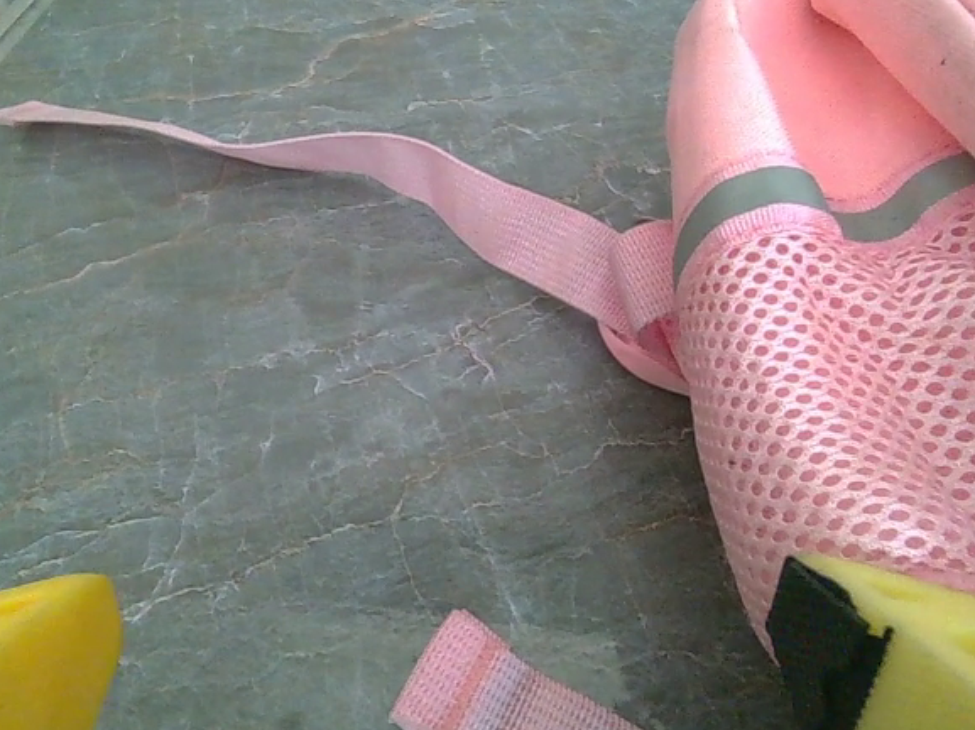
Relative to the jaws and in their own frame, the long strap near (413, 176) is 0.011 m to the left, 0.026 m up and 0.157 m forward.
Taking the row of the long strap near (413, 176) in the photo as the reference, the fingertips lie below it.
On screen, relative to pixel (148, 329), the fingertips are lower.
